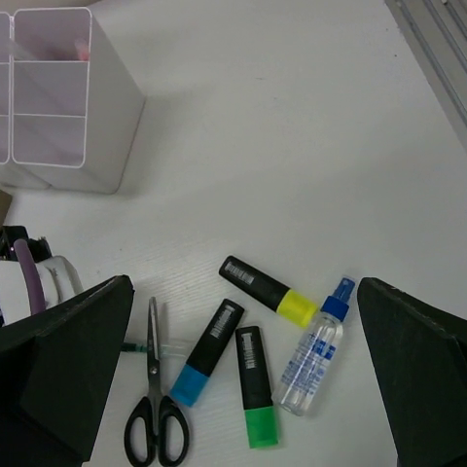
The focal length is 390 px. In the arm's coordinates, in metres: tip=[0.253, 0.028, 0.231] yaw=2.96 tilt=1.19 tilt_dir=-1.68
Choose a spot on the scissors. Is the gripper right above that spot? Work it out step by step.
Scissors: pixel (156, 408)
Spot straight below the gripper: (291, 330)
Error right in the picture ≈ -0.129 m
Error up in the picture ≈ -0.071 m
Picture right, in the arm's axes = (cos(yaw), sin(yaw)) = (cos(2.96), sin(2.96)) = (-0.984, 0.181)
Picture up, in the arm's axes = (-sin(yaw), cos(yaw)) = (-0.181, -0.984)
Move = error right × picture right + error up × picture up = -0.129 × (-0.984, 0.181) + (-0.071) × (-0.181, -0.984) = (0.140, 0.047) m
Target = tip + move = (0.253, 0.028) + (0.140, 0.047) = (0.393, 0.075) m
Distance to move = √(0.140² + 0.047²) = 0.148 m
Lined up (within 0.02 m)? 0.148 ≥ 0.02, so no
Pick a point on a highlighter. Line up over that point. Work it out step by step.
Highlighter: pixel (281, 299)
Spot straight below the gripper: (291, 330)
Error right in the picture ≈ -0.007 m
Error up in the picture ≈ 0.027 m
Picture right, in the arm's axes = (cos(yaw), sin(yaw)) = (cos(2.96), sin(2.96)) = (-0.984, 0.181)
Picture up, in the arm's axes = (-sin(yaw), cos(yaw)) = (-0.181, -0.984)
Move = error right × picture right + error up × picture up = -0.007 × (-0.984, 0.181) + 0.027 × (-0.181, -0.984) = (0.002, -0.028) m
Target = tip + move = (0.253, 0.028) + (0.002, -0.028) = (0.255, 0.000) m
Distance to move = √(0.002² + (-0.028)²) = 0.028 m
Lined up already (within 0.02 m)? 0.028 ≥ 0.02, so no
